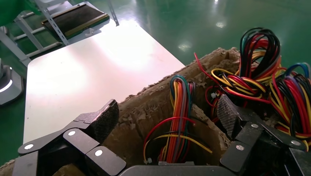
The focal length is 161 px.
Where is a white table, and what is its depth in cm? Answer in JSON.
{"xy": [91, 73], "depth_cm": 66.2}
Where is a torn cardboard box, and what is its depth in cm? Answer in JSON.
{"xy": [147, 106], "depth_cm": 17.8}
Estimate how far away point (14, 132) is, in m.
1.322
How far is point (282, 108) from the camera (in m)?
0.137
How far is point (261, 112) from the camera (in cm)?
16.3
